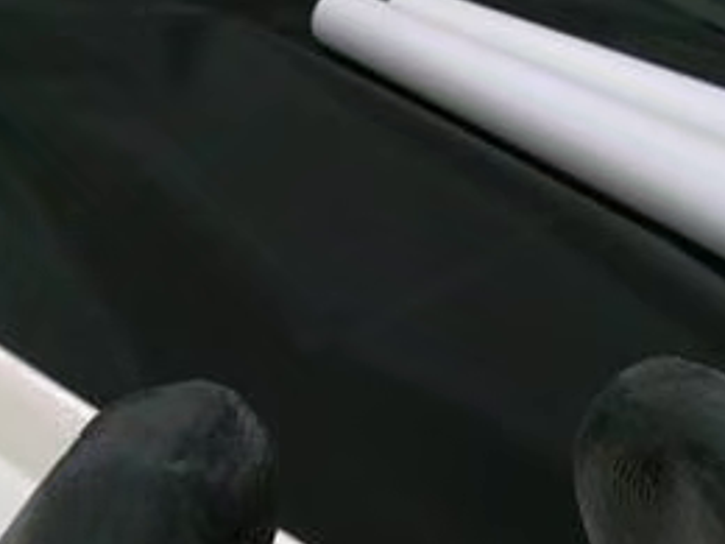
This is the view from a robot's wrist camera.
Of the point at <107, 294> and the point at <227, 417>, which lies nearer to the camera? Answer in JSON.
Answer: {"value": "point at <227, 417>"}
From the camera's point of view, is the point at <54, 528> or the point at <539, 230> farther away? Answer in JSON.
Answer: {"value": "point at <539, 230>"}
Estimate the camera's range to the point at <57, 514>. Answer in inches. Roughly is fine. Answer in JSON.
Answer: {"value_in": 3}
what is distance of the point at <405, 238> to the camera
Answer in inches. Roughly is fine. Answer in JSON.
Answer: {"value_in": 13}
